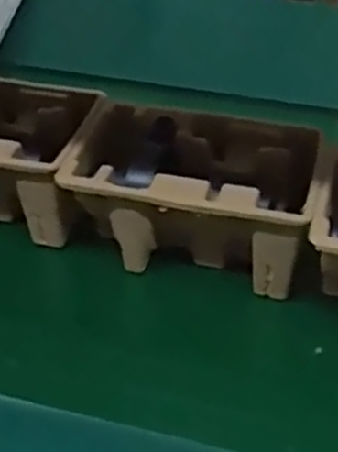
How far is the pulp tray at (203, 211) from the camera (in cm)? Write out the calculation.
Edges: (56, 173), (311, 219)
Real size ≈ 24.9 cm
Size in the image = √((311 - 56)² + (219 - 173)²) = 259 px
Focal length ≈ 700 px
Distance = focal length · real size / size in the image = 700 · 24.9 / 259 = 67.3 cm
